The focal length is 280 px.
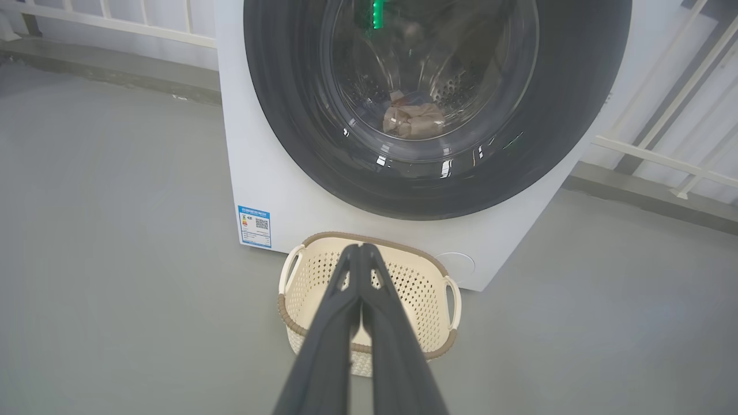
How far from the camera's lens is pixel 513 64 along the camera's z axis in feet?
1.283

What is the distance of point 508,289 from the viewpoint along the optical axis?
688mm

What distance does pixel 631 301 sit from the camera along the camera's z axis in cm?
73.2

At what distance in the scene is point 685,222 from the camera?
3.974ft

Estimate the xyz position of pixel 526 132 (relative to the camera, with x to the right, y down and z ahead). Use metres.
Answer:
(0.218, -0.094, 0.387)

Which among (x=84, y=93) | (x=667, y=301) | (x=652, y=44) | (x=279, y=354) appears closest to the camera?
(x=652, y=44)

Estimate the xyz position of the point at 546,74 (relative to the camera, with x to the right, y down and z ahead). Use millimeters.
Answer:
(225, -160, 350)

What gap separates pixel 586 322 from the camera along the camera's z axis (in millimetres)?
647

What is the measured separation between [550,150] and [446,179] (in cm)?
14.7

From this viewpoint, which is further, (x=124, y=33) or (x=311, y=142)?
(x=124, y=33)

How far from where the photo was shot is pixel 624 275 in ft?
2.669

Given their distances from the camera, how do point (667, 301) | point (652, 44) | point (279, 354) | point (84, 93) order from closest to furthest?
1. point (652, 44)
2. point (279, 354)
3. point (667, 301)
4. point (84, 93)

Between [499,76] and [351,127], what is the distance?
0.235 metres

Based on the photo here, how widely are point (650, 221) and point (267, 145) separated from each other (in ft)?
4.996

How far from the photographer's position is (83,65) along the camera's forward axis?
1019mm

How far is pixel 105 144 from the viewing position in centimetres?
82.3

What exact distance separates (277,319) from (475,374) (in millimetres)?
379

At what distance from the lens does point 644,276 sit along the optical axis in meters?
0.829

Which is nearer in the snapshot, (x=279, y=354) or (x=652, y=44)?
(x=652, y=44)

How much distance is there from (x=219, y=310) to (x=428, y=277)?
0.397 metres

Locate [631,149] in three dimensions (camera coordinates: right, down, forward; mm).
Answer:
(1229, -241, 1278)

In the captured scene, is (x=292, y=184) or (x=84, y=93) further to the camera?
(x=84, y=93)

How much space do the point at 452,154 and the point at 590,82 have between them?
7.81 inches
